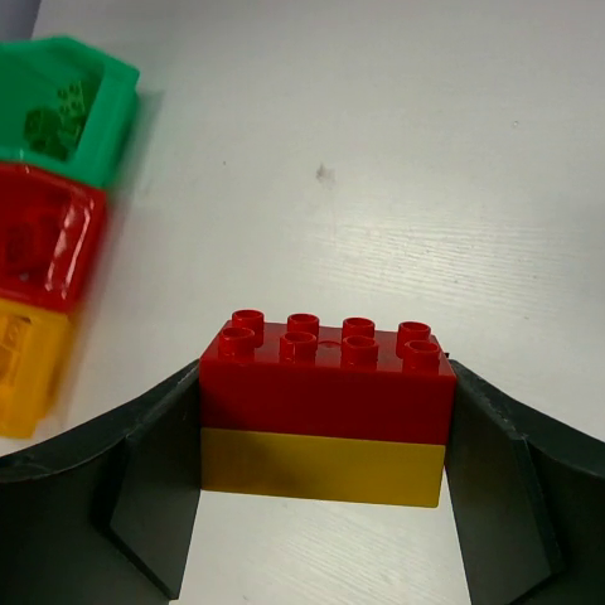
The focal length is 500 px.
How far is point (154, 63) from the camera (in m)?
0.504
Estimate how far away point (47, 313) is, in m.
0.449
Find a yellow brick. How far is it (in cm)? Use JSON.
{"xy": [242, 460], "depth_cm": 12.7}
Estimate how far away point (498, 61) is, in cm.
33.4
